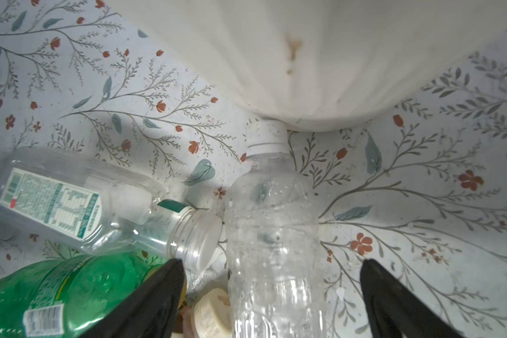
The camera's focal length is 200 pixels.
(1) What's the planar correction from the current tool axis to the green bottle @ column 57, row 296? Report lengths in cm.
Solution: 14.3 cm to the left; 5.2 cm down
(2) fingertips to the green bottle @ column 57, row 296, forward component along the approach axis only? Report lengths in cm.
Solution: approx. 1.9 cm
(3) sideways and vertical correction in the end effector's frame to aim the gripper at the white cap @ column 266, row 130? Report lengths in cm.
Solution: 0.2 cm to the left; 4.3 cm up
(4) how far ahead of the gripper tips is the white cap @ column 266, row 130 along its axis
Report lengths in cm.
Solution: approx. 6.3 cm
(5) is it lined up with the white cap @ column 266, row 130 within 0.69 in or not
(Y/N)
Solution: N
